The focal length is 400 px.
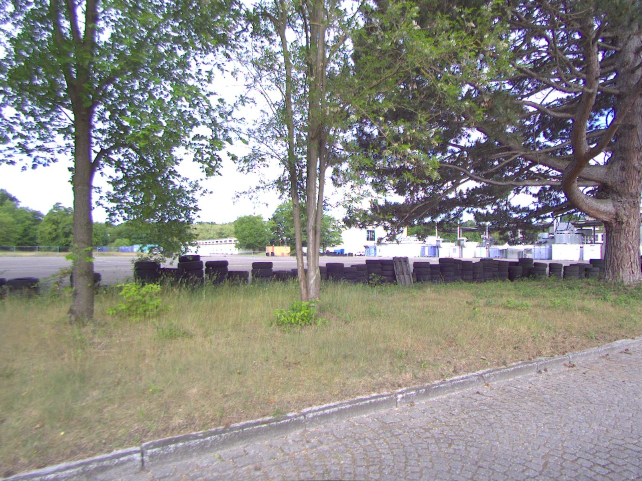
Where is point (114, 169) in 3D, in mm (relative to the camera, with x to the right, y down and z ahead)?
(-4045, -1339, 7861)

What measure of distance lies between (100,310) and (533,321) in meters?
7.28

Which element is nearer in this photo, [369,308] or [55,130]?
[55,130]

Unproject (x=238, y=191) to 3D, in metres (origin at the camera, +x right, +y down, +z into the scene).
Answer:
(-1.67, -0.96, 8.07)

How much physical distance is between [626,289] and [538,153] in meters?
5.20

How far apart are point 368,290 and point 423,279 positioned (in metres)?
3.20

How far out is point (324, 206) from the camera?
27.2ft

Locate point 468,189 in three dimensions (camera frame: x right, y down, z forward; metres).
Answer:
(6.11, -2.02, 16.27)

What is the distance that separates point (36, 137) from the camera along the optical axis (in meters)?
6.33

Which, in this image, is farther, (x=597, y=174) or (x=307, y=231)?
(x=597, y=174)

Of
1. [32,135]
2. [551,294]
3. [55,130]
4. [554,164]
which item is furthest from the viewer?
[554,164]

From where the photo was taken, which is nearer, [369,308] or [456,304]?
[369,308]

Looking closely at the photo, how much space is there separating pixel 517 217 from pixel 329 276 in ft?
35.0

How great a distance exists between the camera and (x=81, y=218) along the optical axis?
6084 millimetres

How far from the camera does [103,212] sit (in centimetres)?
746

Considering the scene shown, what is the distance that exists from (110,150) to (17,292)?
4.32 m

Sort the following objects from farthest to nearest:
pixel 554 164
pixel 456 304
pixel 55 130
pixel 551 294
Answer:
pixel 554 164
pixel 551 294
pixel 456 304
pixel 55 130

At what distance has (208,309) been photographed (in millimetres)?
7836

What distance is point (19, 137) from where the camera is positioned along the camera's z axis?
543 centimetres

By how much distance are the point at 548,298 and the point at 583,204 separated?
4.65m

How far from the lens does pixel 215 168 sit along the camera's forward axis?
5.60 meters

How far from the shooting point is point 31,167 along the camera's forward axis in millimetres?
6353

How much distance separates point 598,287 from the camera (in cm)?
1052
